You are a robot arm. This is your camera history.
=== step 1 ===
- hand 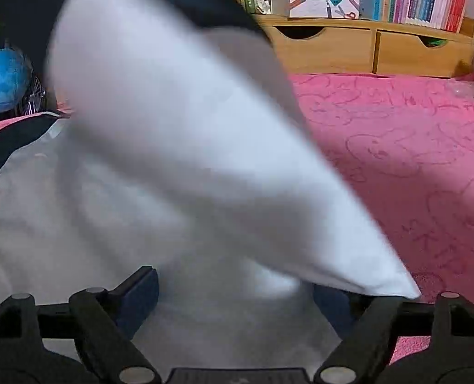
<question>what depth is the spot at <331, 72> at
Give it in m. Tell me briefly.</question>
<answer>Roughly 0.451 m.</answer>
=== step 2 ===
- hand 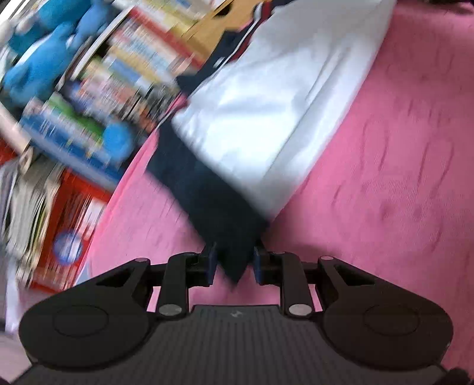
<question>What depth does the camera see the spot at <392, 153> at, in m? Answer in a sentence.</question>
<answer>That's 0.125 m.</answer>
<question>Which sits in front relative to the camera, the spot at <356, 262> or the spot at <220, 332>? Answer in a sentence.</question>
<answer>The nearer one is the spot at <220, 332>.</answer>
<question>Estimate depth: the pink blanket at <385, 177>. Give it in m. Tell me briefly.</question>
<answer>About 0.123 m.</answer>
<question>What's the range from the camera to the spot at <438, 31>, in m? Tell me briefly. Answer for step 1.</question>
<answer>0.468 m.</answer>
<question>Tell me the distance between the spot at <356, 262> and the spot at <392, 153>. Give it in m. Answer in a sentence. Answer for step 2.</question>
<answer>They're about 0.077 m apart.</answer>
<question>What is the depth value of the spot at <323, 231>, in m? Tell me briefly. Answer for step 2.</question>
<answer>Approximately 0.137 m.</answer>
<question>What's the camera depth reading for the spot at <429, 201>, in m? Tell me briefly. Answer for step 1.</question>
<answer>About 0.220 m from the camera.</answer>
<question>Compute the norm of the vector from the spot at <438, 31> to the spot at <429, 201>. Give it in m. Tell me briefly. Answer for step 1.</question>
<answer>Somewhere around 0.429 m.</answer>
